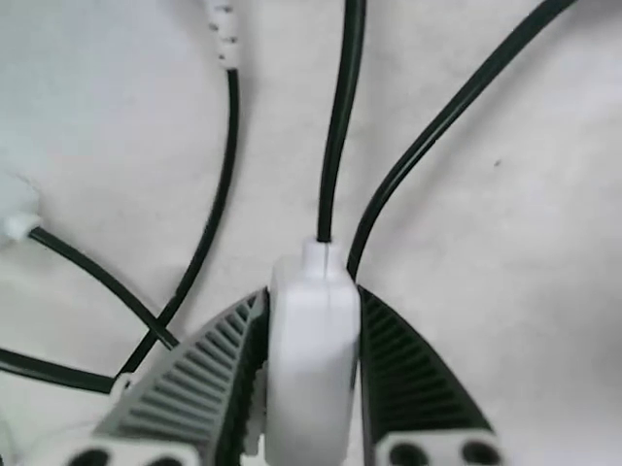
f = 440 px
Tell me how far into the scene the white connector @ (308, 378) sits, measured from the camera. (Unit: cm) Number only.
11
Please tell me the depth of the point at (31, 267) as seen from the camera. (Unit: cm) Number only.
16
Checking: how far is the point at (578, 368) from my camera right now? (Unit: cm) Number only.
15
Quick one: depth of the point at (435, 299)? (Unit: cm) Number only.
15
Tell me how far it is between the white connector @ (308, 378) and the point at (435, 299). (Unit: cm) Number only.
6
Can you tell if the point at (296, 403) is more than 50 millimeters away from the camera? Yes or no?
Yes.
